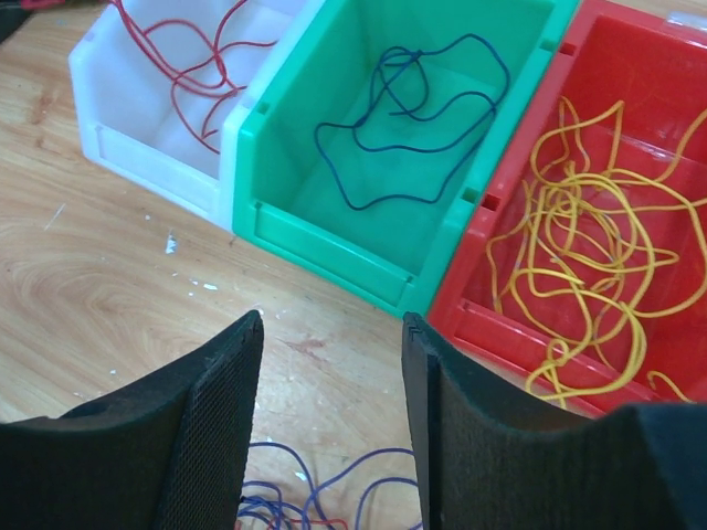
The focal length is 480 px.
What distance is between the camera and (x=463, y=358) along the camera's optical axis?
105mm

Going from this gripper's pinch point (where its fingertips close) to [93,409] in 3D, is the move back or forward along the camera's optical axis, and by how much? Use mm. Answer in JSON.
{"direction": "back", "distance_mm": 74}

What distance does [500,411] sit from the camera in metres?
0.074

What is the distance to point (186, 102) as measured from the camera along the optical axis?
0.341 m

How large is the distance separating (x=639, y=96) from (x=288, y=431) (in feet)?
0.878

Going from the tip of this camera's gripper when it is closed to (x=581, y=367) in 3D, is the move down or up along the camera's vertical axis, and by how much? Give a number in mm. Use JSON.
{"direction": "down", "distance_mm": 28}

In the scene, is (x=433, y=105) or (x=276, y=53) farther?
(x=433, y=105)

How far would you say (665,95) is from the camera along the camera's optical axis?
24.8 cm

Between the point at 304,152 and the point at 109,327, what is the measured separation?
0.166 meters

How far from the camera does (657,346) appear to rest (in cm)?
22.6

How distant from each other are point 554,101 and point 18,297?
1.141 feet

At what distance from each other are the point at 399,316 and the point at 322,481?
0.333 feet

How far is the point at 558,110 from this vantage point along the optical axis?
10.68 inches

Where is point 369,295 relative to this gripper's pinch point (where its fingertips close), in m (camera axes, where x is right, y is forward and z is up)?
(0.015, 0.102, 0.003)

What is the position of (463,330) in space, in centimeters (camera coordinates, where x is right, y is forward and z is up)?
(5.4, 23.4, -3.2)

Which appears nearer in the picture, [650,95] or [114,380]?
[650,95]

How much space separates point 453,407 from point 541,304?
0.188 m

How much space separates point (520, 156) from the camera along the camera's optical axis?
21.3 centimetres

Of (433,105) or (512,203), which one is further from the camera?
(433,105)

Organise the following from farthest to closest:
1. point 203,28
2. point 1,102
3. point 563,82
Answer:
point 1,102, point 203,28, point 563,82

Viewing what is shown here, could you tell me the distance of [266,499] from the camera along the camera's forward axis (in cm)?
26.0

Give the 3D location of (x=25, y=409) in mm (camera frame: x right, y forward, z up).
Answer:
(-204, 293, -90)

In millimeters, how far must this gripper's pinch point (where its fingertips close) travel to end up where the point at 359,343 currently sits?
132

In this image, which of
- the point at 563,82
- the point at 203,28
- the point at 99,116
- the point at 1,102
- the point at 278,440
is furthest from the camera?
the point at 1,102

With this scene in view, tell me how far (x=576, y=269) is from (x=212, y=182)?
210 millimetres

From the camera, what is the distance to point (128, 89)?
0.300 metres

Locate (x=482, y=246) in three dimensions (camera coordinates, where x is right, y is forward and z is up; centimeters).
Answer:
(5.6, 20.7, 0.8)
